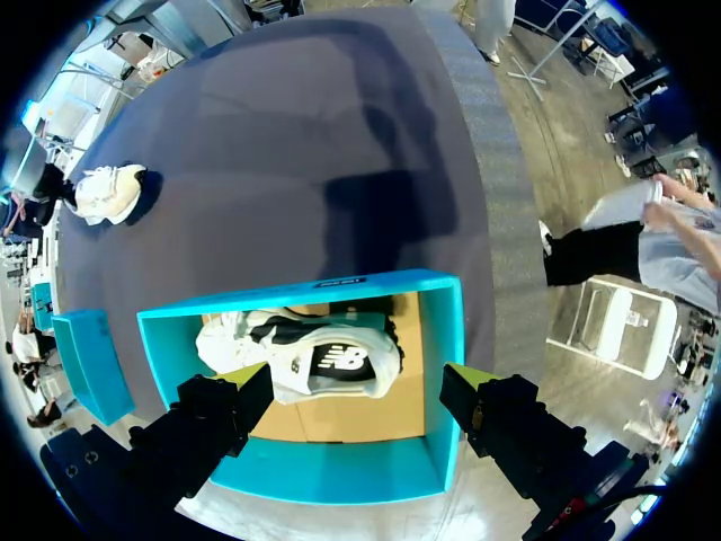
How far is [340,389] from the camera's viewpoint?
0.821ft

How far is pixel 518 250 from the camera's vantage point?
0.322 meters

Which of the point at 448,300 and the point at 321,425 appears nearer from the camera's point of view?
the point at 448,300

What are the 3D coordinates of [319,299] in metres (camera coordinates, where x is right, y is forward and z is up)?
(-0.032, 0.190, -0.019)

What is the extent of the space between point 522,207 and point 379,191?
24.3 centimetres

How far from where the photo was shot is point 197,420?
50 mm

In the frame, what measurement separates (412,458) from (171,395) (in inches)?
14.84

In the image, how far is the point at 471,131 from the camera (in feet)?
1.010

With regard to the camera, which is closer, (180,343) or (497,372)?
(180,343)

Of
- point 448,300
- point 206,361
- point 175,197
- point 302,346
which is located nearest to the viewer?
point 448,300

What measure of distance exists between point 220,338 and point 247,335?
4.3 cm

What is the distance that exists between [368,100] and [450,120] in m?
0.135

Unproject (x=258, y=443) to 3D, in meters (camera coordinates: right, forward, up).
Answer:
(-0.189, 0.341, -0.317)

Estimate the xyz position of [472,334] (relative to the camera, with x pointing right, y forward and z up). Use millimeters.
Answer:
(175, 329, -89)

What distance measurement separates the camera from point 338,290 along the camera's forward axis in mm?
199

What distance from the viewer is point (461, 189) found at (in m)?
0.315

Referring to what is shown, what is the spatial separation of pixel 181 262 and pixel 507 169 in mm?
582

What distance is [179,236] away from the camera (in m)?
0.333

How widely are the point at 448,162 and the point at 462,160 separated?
0.081 ft

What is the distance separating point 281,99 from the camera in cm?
31.2

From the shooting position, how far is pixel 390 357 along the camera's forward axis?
0.764 feet

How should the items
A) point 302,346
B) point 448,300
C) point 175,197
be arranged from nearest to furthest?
point 448,300, point 302,346, point 175,197

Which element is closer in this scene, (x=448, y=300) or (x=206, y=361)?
(x=448, y=300)
